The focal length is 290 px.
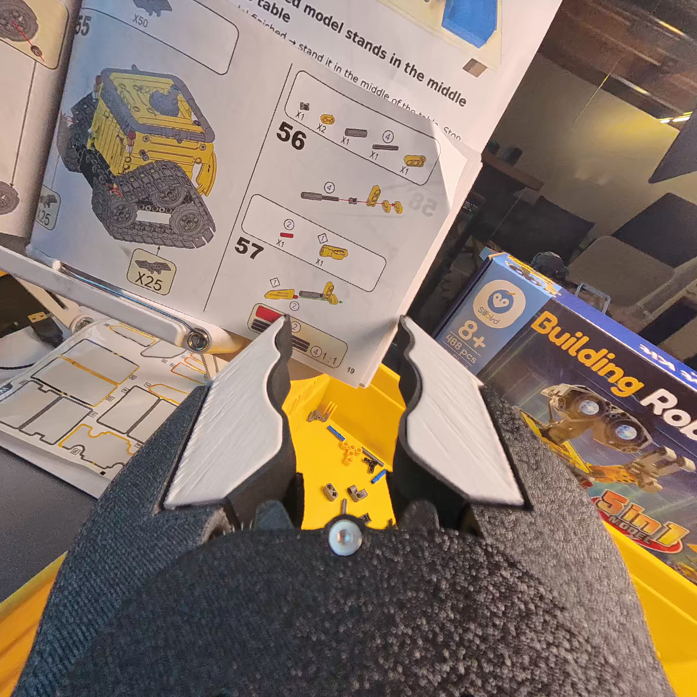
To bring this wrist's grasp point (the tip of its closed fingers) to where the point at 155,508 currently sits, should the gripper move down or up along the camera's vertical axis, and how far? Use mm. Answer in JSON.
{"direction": "down", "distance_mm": 47}

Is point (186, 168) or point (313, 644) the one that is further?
point (186, 168)

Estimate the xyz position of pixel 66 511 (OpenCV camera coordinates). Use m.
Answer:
(-0.196, 0.114, 0.204)

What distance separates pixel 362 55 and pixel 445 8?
4.0cm

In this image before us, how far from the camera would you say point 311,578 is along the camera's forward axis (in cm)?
4.7

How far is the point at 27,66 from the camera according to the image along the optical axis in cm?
12.3

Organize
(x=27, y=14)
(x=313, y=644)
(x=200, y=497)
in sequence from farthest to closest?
(x=27, y=14), (x=200, y=497), (x=313, y=644)

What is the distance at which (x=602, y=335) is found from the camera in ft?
0.77

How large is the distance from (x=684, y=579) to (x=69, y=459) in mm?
489

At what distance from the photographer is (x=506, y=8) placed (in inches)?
5.03

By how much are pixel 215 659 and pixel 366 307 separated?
0.400 feet

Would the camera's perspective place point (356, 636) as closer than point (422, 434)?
Yes

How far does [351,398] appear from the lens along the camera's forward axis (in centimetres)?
31.8

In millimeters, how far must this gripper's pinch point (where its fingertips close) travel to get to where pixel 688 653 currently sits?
418

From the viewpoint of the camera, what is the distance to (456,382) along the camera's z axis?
0.306 feet

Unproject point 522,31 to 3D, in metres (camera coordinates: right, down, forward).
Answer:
(0.077, -0.140, 0.129)

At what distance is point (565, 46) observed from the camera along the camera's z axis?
2.59 metres

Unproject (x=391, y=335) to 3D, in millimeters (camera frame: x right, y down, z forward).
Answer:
(21, -7, 146)

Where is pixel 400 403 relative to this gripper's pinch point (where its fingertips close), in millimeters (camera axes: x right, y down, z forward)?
(52, 69, 139)

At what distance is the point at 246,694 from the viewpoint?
37 millimetres

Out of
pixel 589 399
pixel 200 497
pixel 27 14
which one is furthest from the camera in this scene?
pixel 589 399

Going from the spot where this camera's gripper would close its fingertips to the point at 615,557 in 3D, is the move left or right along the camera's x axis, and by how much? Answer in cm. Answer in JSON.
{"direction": "right", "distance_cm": 4.8}

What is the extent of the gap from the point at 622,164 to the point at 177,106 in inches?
153.72

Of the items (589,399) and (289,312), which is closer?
(289,312)

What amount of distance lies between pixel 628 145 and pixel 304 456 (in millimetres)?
3919

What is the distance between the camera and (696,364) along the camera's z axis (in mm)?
2600

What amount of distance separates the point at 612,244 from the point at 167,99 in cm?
171.8
